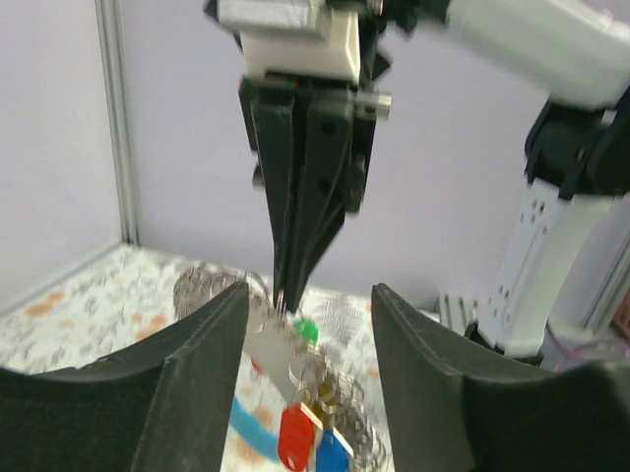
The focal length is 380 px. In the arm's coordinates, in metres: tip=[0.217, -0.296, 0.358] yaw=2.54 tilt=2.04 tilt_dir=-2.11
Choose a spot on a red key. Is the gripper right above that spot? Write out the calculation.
Red key: pixel (296, 440)
Going straight down, the gripper lands at: (287, 449)
Offset right in the image: about 0.004 m
Offset up in the image: about 0.003 m
Image right, in the arm's axes = (cos(yaw), sin(yaw)) = (cos(2.54), sin(2.54)) = (-0.824, 0.566)
Image up, in the arm's axes = (-sin(yaw), cos(yaw)) = (-0.566, -0.824)
Move = offset right * image right + offset up * image up = 0.004 * (-0.824, 0.566) + 0.003 * (-0.566, -0.824) = (-0.005, 0.000) m
Target = tip + move = (0.217, -0.296) + (-0.005, 0.000) = (0.212, -0.296) m
Distance to move = sqrt((-0.005)^2 + 0.000^2) = 0.005 m
Lined up (within 0.02 m)? 0.005 < 0.02, so yes
